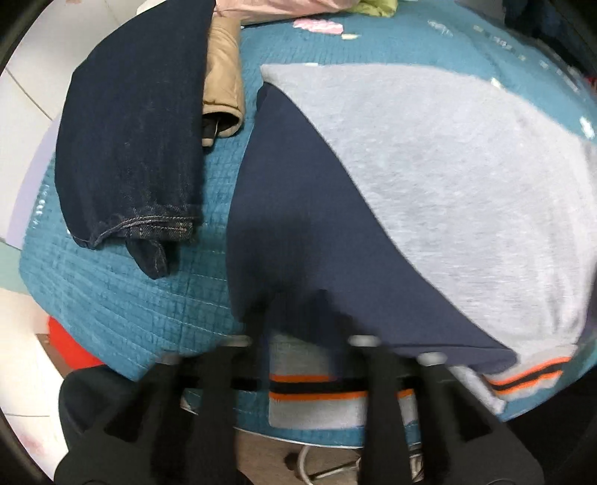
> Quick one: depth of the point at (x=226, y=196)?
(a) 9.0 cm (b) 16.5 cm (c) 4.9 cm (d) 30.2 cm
(b)
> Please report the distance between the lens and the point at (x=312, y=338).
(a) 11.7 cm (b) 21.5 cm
(a)
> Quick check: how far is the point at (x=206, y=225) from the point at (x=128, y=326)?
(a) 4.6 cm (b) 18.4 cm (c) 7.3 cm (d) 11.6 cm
(d)
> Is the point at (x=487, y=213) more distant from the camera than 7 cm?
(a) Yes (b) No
(a)
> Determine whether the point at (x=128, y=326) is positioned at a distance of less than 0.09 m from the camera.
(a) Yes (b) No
(b)
